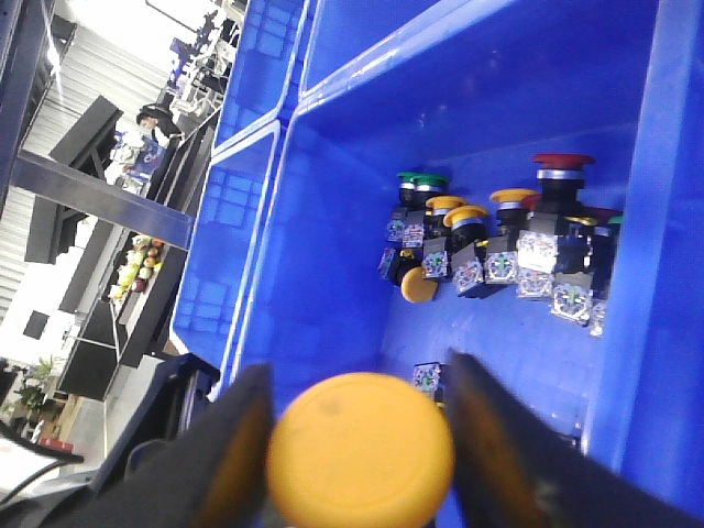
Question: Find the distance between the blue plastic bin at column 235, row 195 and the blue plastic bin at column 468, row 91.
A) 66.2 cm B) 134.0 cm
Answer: A

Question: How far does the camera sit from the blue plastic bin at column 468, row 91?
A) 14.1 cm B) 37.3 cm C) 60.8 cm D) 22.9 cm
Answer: B

